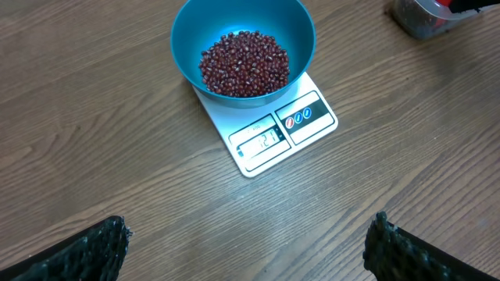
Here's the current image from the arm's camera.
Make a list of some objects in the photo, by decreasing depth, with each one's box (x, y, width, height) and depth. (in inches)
clear plastic container: [391, 0, 87, 39], 14.5 in
white digital kitchen scale: [195, 73, 143, 104], 13.5 in
blue bowl: [170, 0, 146, 108], 13.2 in

